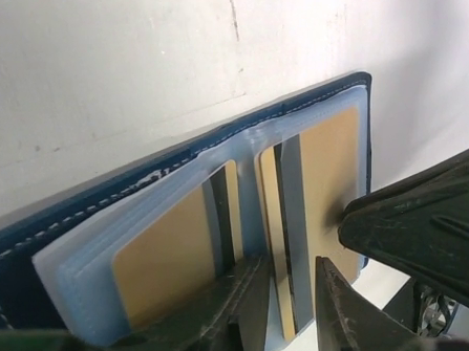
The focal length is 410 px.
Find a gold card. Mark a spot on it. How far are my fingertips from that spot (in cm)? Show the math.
Where the fingertips would meet: pixel (282, 259), depth ≈ 15.0 cm
Gold card: pixel (178, 253), depth ≈ 11.4 cm
Forward = object depth - fingertip depth = 11.4 - 15.0 = -3.6 cm
Right of the fingertips ≈ -2.8 cm
Down from the fingertips ≈ -0.6 cm
Straight-line distance = √(forward² + right² + down²) = √((-3.6)² + (-2.8)² + (-0.6)²) = 4.6 cm
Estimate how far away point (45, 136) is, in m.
0.089
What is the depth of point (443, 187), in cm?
13.8
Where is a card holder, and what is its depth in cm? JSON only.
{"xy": [6, 292], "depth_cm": 8.2}
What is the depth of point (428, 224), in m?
0.144
